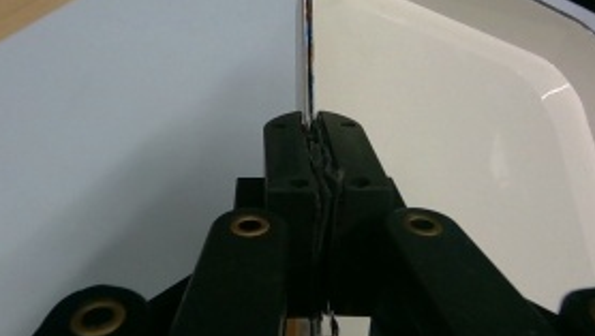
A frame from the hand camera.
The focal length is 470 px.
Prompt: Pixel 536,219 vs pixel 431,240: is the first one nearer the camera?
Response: No.

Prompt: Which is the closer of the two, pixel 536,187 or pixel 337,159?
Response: Pixel 337,159.

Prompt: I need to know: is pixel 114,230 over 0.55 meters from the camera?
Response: No.

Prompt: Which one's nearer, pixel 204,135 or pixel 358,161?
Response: Pixel 358,161.

